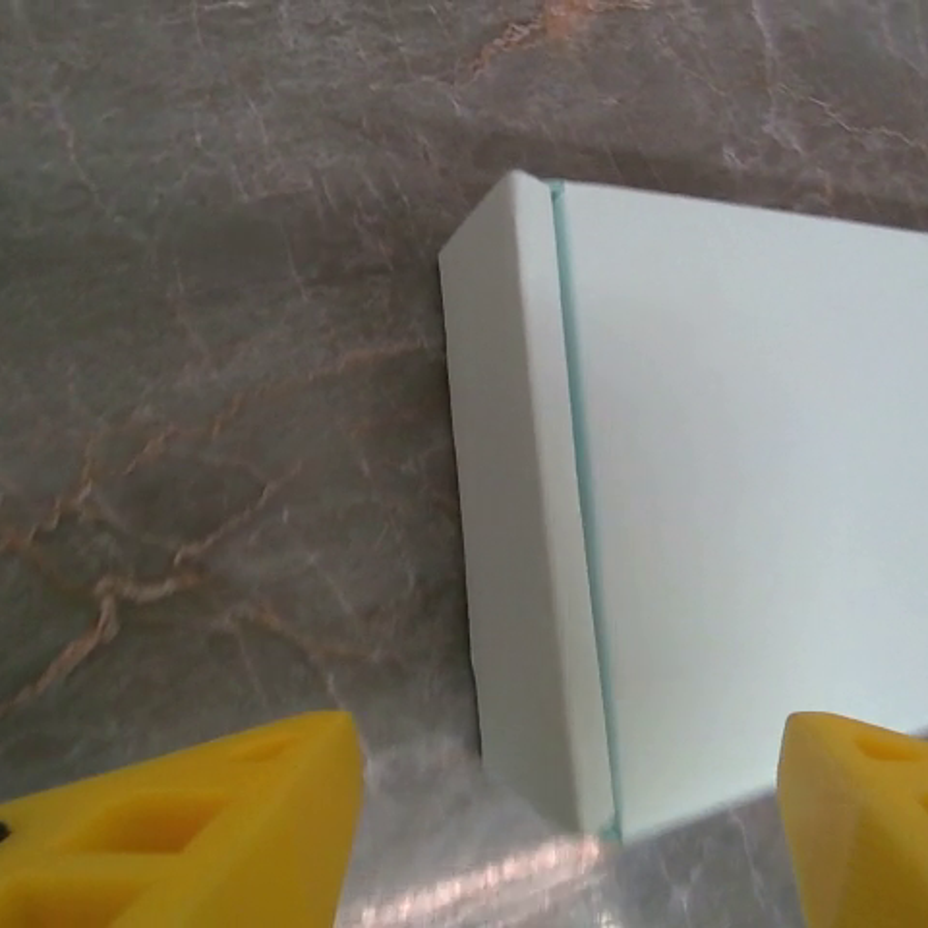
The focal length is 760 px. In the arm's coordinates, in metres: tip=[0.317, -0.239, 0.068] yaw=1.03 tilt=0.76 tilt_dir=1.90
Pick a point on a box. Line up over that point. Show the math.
Box: pixel (820, 503)
Where the gripper would land: (412, 680)
Gap right in the image ≈ 0.063 m
Gap up in the image ≈ 0.033 m
Image right, in the arm's axes = (cos(yaw), sin(yaw)) = (cos(1.03), sin(1.03)) = (0.515, 0.857)
Image up, in the arm's axes = (-sin(yaw), cos(yaw)) = (-0.857, 0.515)
Move = gap right * image right + gap up * image up = 0.063 * (0.515, 0.857) + 0.033 * (-0.857, 0.515) = (0.004, 0.071) m
Goal = tip + move = (0.317, -0.239) + (0.004, 0.071) = (0.321, -0.168) m
Length of the move = sqrt(0.004^2 + 0.071^2) = 0.071 m
Lined up already (within 0.02 m)? 0.071 >= 0.02, so no
